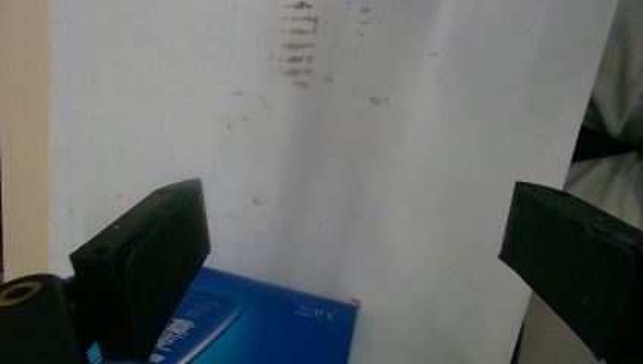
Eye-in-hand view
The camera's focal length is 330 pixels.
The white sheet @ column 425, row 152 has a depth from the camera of 28.1 centimeters.
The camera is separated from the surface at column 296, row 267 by 32.0 centimeters.
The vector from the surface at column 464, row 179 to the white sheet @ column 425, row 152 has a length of 4.0 centimeters.
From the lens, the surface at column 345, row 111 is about 28.9 centimeters away.
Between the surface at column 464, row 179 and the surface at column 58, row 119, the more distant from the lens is the surface at column 58, row 119.
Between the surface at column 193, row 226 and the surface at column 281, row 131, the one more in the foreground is the surface at column 193, row 226.
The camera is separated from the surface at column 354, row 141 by 29.1 centimeters.
